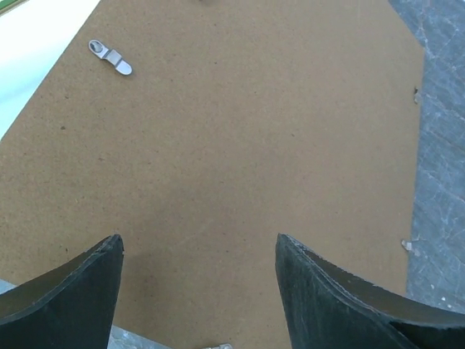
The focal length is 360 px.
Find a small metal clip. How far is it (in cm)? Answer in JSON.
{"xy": [105, 53], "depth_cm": 17.6}
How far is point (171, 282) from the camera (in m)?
0.173
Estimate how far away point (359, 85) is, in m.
0.317
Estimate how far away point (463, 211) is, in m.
0.353
